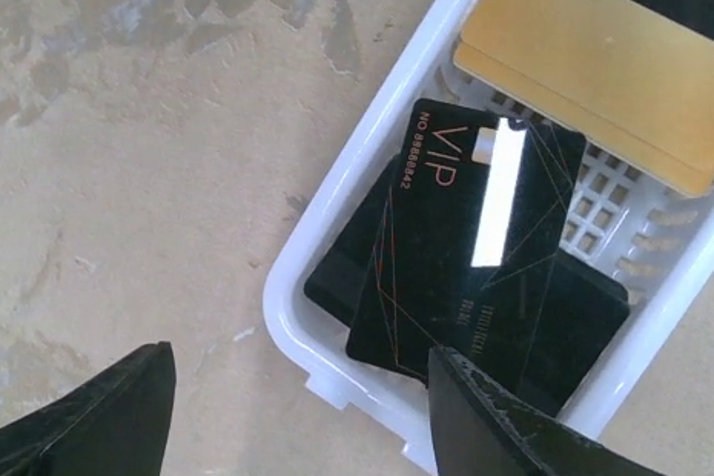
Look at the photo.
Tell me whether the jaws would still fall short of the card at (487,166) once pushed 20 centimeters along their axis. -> Nope
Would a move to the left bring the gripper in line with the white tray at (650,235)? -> Nope
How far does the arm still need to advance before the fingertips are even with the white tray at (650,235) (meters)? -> 0.070 meters forward.
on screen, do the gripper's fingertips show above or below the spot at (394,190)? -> In the photo, the gripper's fingertips are below the spot at (394,190).
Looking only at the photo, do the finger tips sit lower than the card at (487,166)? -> Yep.
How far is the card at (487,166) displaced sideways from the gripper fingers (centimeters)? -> Should be 5.6 centimeters right.
